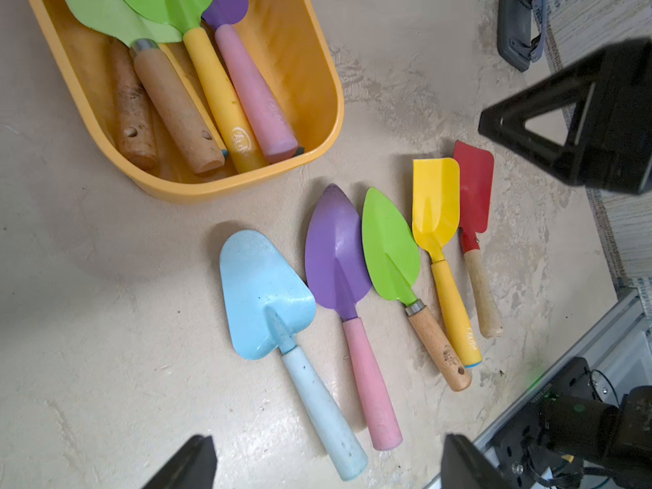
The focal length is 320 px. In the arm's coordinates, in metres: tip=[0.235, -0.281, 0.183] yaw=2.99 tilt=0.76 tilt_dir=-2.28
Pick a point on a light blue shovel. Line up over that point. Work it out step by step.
Light blue shovel: at (271, 308)
Where the gripper would land: (233, 374)
Error right in the image ≈ 0.025 m
Error up in the image ≈ 0.047 m
Image right, in the arm's axes = (cos(yaw), sin(yaw)) = (cos(2.99), sin(2.99)) = (-0.989, 0.151)
Image up, in the arm's axes = (-sin(yaw), cos(yaw)) = (-0.151, -0.989)
Move = error right × image right + error up × image up = 0.025 × (-0.989, 0.151) + 0.047 × (-0.151, -0.989) = (-0.032, -0.043) m
Goal = tip + move = (0.235, -0.281) + (-0.032, -0.043) = (0.203, -0.324) m
Distance to move = √((-0.032)² + (-0.043)²) = 0.054 m
Already lined up (within 0.02 m)? 0.054 ≥ 0.02, so no
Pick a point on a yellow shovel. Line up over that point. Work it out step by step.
Yellow shovel: at (434, 216)
Where the gripper would land: (233, 374)
Error right in the image ≈ 0.192 m
Error up in the image ≈ 0.139 m
Image right, in the arm's axes = (cos(yaw), sin(yaw)) = (cos(2.99), sin(2.99)) = (-0.989, 0.151)
Image up, in the arm's axes = (-sin(yaw), cos(yaw)) = (-0.151, -0.989)
Move = error right × image right + error up × image up = 0.192 × (-0.989, 0.151) + 0.139 × (-0.151, -0.989) = (-0.211, -0.108) m
Goal = tip + move = (0.235, -0.281) + (-0.211, -0.108) = (0.024, -0.389) m
Distance to move = √((-0.211)² + (-0.108)²) = 0.237 m
Already lined up (within 0.02 m)? 0.237 ≥ 0.02, so no
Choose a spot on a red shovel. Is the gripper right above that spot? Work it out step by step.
Red shovel: at (475, 159)
Where the gripper would land: (233, 374)
Error right in the image ≈ 0.254 m
Error up in the image ≈ 0.210 m
Image right, in the arm's axes = (cos(yaw), sin(yaw)) = (cos(2.99), sin(2.99)) = (-0.989, 0.151)
Image up, in the arm's axes = (-sin(yaw), cos(yaw)) = (-0.151, -0.989)
Move = error right × image right + error up × image up = 0.254 × (-0.989, 0.151) + 0.210 × (-0.151, -0.989) = (-0.283, -0.169) m
Goal = tip + move = (0.235, -0.281) + (-0.283, -0.169) = (-0.048, -0.450) m
Distance to move = √((-0.283)² + (-0.169)²) = 0.330 m
Lined up (within 0.02 m)? 0.330 ≥ 0.02, so no
